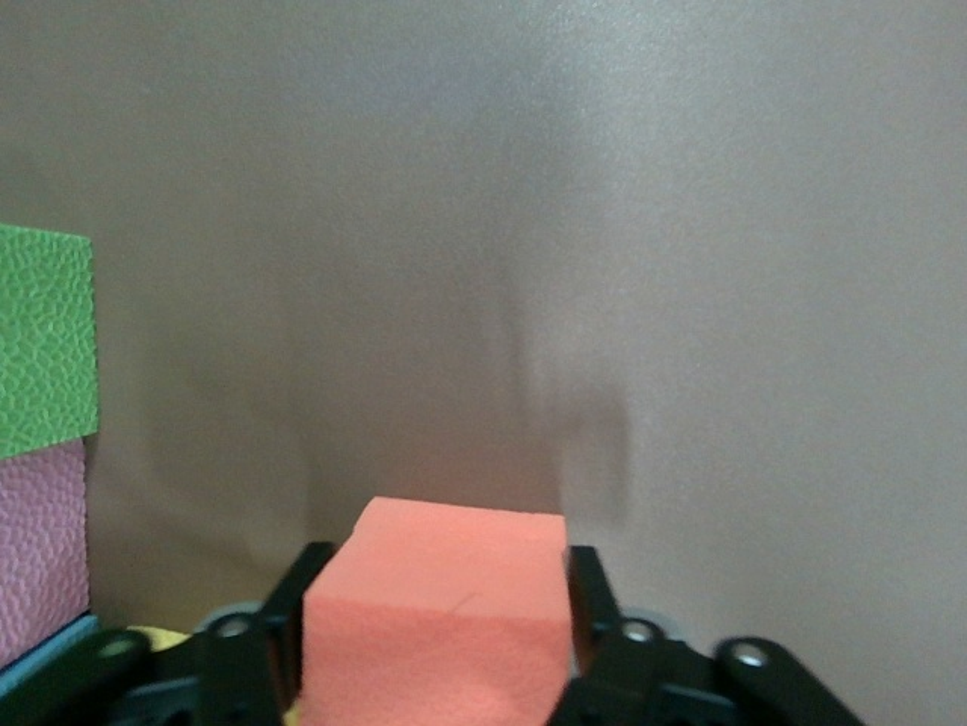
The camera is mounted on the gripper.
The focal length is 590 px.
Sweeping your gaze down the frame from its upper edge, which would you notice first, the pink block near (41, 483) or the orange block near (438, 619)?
The pink block
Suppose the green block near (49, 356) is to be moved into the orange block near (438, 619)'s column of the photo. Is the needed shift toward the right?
Yes
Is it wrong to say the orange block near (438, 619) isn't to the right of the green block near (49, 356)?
Yes
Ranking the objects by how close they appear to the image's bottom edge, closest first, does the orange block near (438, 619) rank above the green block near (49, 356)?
Yes
